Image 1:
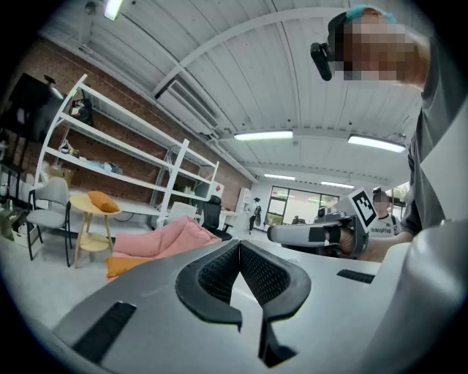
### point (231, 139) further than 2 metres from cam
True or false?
true

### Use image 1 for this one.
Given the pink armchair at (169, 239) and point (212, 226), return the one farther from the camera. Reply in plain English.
Looks like point (212, 226).

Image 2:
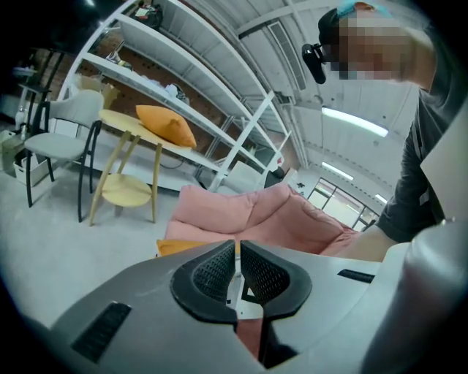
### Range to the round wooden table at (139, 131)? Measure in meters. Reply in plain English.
Its depth is about 0.34 metres.

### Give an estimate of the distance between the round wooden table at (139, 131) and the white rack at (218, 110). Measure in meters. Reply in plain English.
Roughly 1.71 metres in a straight line.

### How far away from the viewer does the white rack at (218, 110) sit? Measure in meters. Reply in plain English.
The camera is 1.65 metres from the white rack at (218, 110).

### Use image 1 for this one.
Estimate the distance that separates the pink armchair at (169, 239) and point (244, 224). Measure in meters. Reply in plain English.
It's about 4.26 metres.

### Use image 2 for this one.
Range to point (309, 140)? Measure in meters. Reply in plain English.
3.37 metres from the camera.

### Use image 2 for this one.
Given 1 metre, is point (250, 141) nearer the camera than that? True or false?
false

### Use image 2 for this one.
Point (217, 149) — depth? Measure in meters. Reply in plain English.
I'd say 2.05 metres.

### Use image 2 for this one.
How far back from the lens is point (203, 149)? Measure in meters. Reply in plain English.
I'd estimate 1.88 metres.

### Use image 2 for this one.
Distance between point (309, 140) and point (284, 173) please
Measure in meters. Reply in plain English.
They're about 2.55 metres apart.

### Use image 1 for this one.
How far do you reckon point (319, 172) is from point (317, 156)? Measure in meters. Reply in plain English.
Close to 0.83 metres.

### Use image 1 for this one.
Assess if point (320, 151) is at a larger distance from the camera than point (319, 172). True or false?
false

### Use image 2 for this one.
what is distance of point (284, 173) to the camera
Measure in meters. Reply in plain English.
2.04 metres.

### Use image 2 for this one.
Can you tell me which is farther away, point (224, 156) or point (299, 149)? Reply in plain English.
Point (299, 149) lies farther out.

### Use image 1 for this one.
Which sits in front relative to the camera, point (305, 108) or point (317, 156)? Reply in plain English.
I'd say point (305, 108).

